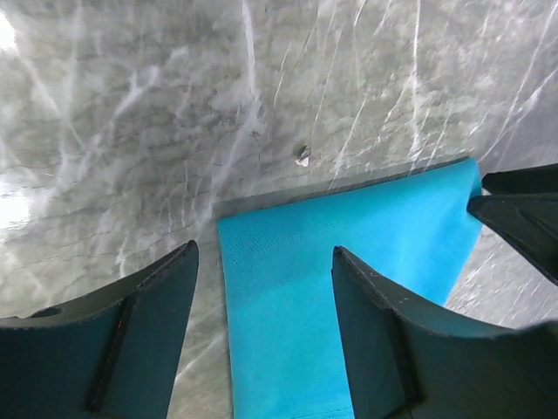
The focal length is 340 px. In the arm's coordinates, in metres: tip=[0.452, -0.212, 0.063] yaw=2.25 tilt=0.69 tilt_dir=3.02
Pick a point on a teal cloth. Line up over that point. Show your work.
Teal cloth: pixel (410, 227)
Where the gripper would land: (228, 217)
Gap right in the image ≈ 0.126 m
Gap up in the image ≈ -0.030 m
Image right, in the arm's axes = (cos(yaw), sin(yaw)) = (cos(2.25), sin(2.25)) = (-0.628, 0.778)
Image up, in the arm's axes = (-sin(yaw), cos(yaw)) = (-0.778, -0.628)
Move = gap right × image right + gap up × image up = 0.126 × (-0.628, 0.778) + (-0.030) × (-0.778, -0.628) = (-0.056, 0.117) m
Target = tip + move = (0.452, -0.212) + (-0.056, 0.117) = (0.396, -0.095) m
Distance to move = √((-0.056)² + 0.117²) = 0.130 m
Lined up to begin with (within 0.02 m)? 0.130 ≥ 0.02, so no
